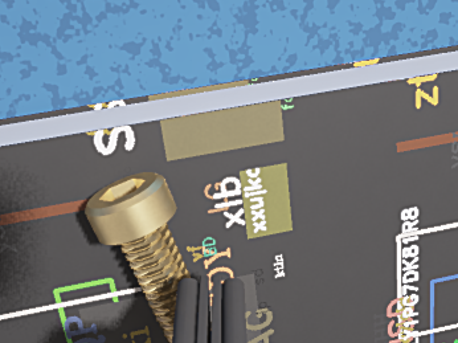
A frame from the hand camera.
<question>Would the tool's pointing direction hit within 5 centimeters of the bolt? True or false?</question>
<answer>true</answer>
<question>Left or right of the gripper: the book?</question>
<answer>right</answer>
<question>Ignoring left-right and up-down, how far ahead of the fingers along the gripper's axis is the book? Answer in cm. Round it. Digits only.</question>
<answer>3</answer>
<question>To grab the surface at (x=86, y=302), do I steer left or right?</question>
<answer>left</answer>
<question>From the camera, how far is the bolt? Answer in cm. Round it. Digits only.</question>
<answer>14</answer>
